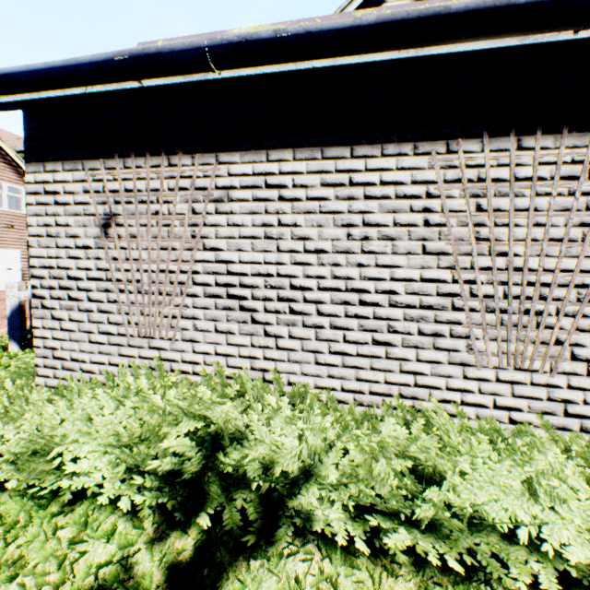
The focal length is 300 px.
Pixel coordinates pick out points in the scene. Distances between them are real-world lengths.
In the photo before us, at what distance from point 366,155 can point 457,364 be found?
197 centimetres

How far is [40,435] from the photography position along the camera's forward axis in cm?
249

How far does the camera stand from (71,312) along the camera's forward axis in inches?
131

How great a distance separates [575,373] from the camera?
7.73 feet

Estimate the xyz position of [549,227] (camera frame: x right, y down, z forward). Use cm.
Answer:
(200, -53, 231)

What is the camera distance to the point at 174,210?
115 inches

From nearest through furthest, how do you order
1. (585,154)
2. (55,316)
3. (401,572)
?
(401,572) < (585,154) < (55,316)

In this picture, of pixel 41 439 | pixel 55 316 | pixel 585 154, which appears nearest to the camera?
pixel 585 154

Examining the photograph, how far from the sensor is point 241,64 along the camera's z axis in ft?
7.89

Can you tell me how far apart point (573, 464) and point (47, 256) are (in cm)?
516

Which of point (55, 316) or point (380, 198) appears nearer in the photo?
point (380, 198)

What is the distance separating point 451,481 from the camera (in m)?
1.87

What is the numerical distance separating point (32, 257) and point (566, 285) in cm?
526

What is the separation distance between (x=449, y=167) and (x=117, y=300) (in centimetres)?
346

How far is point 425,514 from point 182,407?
181 cm

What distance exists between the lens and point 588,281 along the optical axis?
7.50 feet

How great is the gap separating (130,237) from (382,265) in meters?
2.57

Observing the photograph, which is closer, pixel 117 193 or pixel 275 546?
pixel 275 546

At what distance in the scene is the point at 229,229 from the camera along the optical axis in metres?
2.86

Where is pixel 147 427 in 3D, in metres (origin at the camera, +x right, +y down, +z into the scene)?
(-1.15, 1.04, 2.31)

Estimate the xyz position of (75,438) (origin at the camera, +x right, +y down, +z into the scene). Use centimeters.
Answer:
(-177, 115, 237)

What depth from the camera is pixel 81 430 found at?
256 centimetres

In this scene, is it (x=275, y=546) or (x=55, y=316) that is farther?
(x=55, y=316)
